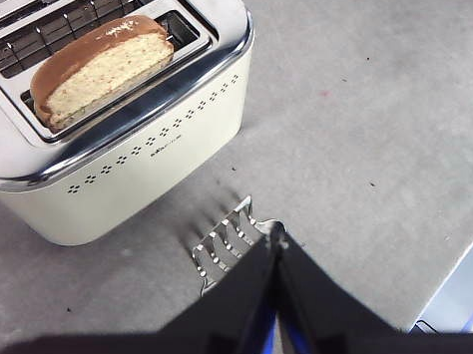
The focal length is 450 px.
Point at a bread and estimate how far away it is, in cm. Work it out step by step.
Location: (103, 63)
Edges: (34, 105), (162, 27)
Size in pixels = sqrt((162 - 34)^2 + (105 - 27)^2) = 150 px
True size: about 10.0 cm
Depth = focal length * true size / size in pixels = 450 * 10.0 / 150 = 30.0 cm
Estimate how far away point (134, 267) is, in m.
0.468
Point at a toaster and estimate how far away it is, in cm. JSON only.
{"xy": [74, 180], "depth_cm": 33.7}
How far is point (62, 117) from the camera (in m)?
0.321
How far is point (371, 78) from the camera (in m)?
0.611
